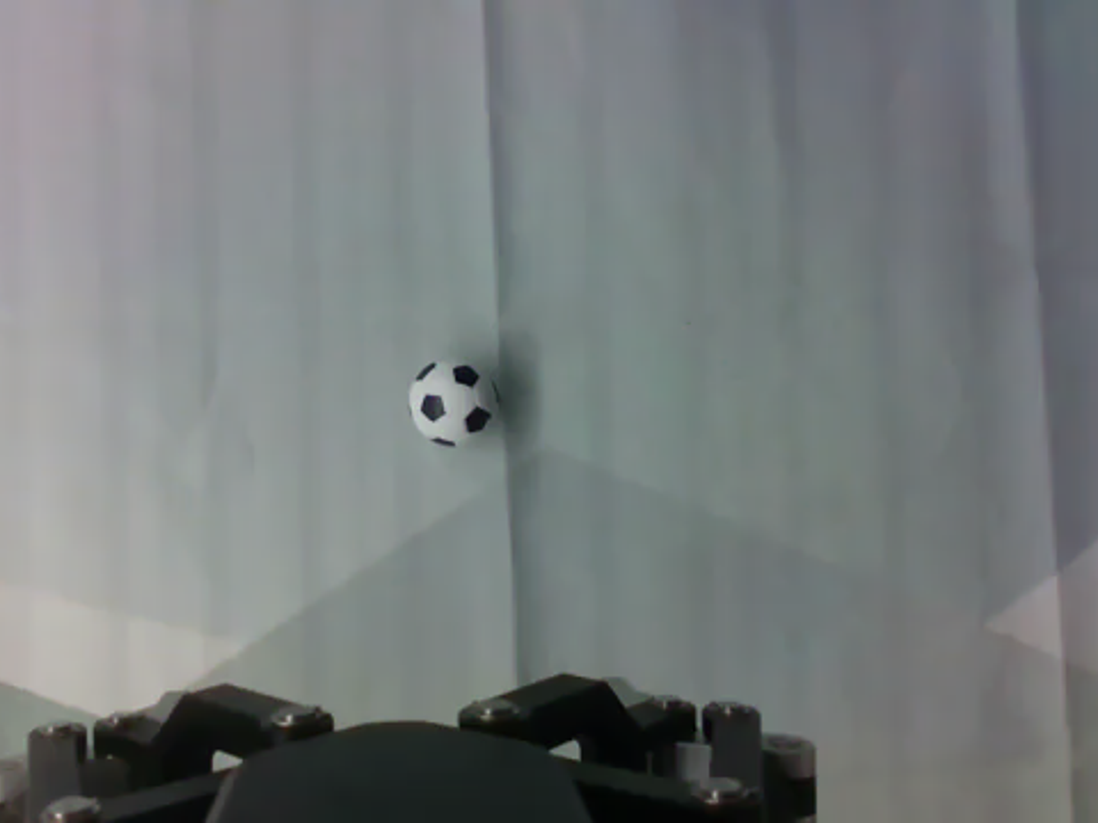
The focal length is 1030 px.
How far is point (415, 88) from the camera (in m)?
0.42
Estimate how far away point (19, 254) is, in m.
0.42
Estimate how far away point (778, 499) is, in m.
0.42
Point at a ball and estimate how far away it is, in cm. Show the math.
Pixel: (456, 392)
Endpoints: (410, 404), (497, 404)
Span in pixels = 497 − 410 = 87 px
Actual span ≈ 3.4 cm
Depth = focal length × actual span / span in pixels = 1030 × 3.4 / 87 = 40.3 cm
